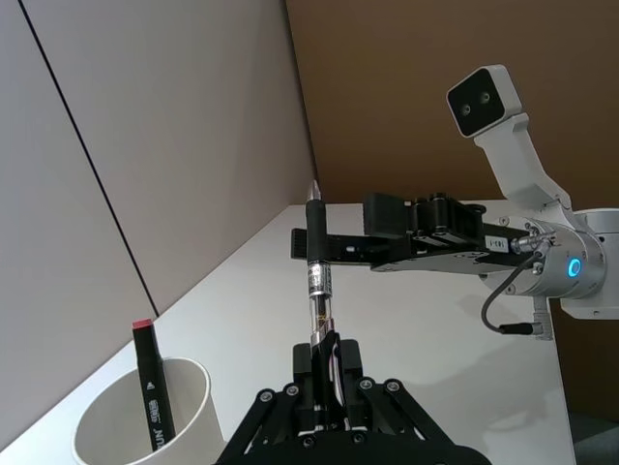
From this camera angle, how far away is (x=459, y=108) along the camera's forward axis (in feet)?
1.012

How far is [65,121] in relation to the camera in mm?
434

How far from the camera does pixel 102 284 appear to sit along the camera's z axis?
0.477m

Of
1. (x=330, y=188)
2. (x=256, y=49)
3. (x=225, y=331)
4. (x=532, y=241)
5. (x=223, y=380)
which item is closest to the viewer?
(x=532, y=241)

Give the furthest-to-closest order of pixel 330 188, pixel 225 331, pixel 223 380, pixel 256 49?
pixel 330 188 > pixel 256 49 > pixel 225 331 > pixel 223 380

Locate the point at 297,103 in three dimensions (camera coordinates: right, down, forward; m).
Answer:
(-0.034, -0.294, 0.907)

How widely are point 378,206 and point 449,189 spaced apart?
0.686 meters

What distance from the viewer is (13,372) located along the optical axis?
38.8cm

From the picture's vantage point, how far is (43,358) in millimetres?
414

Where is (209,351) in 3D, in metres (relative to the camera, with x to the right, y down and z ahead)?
(-0.125, 0.152, 0.466)

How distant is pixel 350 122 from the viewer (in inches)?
32.89

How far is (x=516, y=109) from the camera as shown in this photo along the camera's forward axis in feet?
0.928

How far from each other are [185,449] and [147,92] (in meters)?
0.467

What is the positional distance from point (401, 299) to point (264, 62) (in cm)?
55.5

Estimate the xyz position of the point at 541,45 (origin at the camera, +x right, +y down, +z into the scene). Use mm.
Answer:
(377, -298, 619)

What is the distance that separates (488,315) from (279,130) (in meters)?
0.574

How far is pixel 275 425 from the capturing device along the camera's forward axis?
14.6 centimetres

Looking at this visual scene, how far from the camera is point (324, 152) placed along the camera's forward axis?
0.900m

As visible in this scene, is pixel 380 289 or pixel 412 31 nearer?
pixel 380 289

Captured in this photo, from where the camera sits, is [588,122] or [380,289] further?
[588,122]

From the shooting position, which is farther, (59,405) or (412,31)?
(412,31)

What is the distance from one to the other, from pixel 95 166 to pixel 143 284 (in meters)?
0.174

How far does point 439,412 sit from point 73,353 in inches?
16.15
